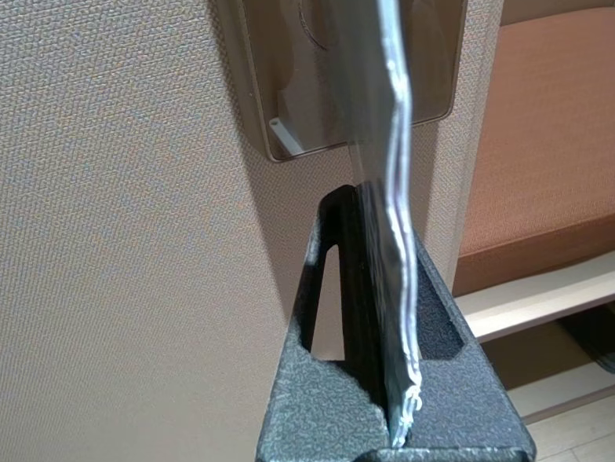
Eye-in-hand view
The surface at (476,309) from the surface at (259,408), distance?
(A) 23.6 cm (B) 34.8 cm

B

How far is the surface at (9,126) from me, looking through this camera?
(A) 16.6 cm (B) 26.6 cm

A

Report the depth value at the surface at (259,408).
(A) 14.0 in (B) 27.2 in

A

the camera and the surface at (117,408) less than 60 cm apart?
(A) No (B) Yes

B

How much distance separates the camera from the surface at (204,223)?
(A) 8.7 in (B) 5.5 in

A

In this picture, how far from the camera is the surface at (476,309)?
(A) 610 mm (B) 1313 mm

A

